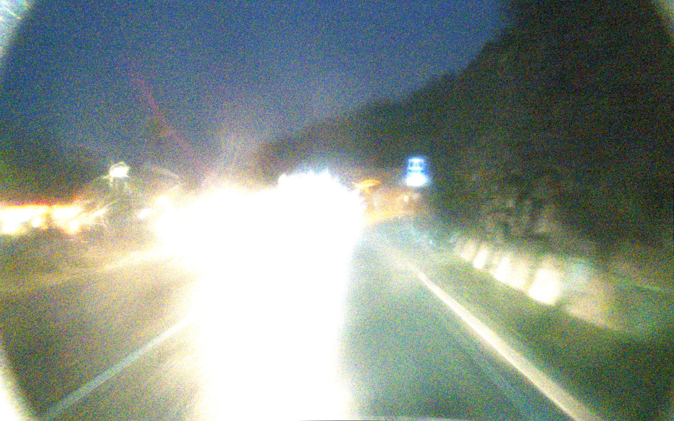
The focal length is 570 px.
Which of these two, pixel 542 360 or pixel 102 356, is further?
pixel 102 356

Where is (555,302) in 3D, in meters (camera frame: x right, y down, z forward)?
(3.12, 1.33, 8.28)

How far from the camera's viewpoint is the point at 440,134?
25.4 meters

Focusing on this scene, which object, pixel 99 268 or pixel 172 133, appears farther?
pixel 172 133

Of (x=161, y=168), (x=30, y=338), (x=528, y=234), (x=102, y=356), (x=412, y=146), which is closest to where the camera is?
(x=102, y=356)

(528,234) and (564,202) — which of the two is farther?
(528,234)

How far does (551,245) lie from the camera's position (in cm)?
926

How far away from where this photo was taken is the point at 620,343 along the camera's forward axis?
5.95 meters

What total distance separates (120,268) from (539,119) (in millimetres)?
10157

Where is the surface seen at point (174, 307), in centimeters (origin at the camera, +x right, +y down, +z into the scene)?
(-255, 146, 864)

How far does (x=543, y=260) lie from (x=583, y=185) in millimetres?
1469

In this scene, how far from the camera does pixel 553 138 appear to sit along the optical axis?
1061 cm

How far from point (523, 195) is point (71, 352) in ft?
29.6

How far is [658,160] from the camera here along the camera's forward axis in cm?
658

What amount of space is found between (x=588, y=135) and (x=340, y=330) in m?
5.19

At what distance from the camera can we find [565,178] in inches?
383

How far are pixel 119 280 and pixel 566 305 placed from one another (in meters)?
8.43

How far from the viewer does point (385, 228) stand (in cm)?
2579

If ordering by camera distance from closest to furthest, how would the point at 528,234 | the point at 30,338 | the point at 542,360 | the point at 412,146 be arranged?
the point at 542,360
the point at 30,338
the point at 528,234
the point at 412,146

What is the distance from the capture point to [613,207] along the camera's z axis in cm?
766

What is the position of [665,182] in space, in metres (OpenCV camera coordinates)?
(3.68, -0.27, 6.47)

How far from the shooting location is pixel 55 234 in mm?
16055

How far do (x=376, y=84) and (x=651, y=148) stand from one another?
19.3 meters
